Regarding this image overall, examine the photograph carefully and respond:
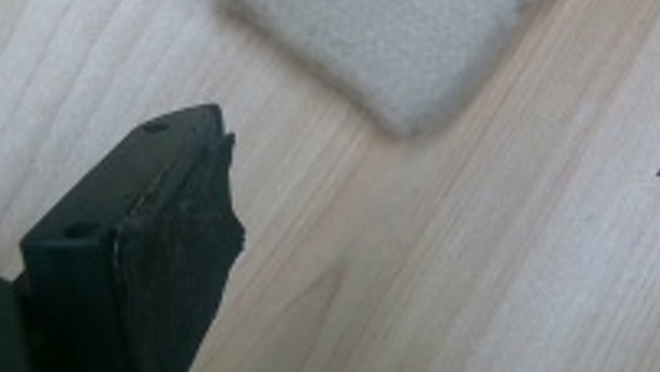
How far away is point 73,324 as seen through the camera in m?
0.077

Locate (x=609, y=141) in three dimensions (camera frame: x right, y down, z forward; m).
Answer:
(0.080, -0.013, 0.194)

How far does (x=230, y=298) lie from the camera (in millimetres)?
186

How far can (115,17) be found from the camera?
0.200 m

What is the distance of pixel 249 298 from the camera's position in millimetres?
186

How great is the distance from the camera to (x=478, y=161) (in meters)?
0.193

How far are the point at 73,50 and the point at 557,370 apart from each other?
0.509 feet

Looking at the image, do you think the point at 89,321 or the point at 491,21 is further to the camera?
the point at 491,21

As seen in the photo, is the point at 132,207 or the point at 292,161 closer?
the point at 132,207

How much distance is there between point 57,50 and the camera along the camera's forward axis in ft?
0.650

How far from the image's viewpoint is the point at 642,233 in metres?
0.190

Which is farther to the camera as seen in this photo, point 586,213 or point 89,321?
point 586,213

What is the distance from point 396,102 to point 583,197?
0.059 m

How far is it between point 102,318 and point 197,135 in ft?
0.100

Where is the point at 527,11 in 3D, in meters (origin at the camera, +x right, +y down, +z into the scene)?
(0.058, -0.051, 0.201)

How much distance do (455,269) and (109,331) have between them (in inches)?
4.87

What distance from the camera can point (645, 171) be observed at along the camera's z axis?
0.193 m

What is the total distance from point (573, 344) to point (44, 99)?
6.09 inches

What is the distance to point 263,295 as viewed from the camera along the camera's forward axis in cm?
18.6

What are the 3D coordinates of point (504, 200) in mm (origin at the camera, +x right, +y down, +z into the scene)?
(48, 4, 191)

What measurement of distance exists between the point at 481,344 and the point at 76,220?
0.130 m
